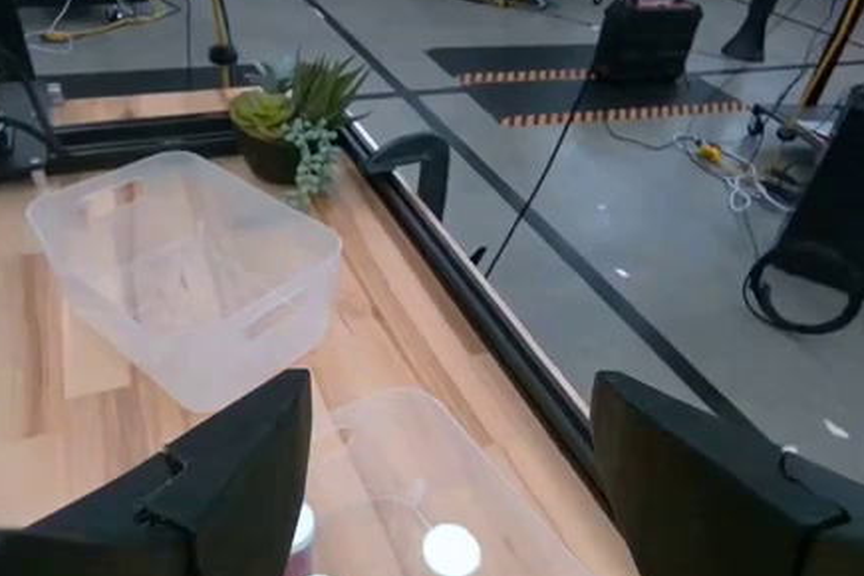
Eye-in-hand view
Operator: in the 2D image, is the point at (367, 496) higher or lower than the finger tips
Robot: In the 2D image, the point at (367, 496) appears lower than the finger tips.
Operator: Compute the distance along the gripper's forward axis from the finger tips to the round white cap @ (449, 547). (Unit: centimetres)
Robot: The round white cap @ (449, 547): 13.7 cm.
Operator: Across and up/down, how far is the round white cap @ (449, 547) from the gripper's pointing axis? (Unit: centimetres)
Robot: It's 1.3 cm to the right and 15.9 cm down.
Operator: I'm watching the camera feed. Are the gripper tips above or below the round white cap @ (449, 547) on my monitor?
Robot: In the picture, the gripper tips are above the round white cap @ (449, 547).
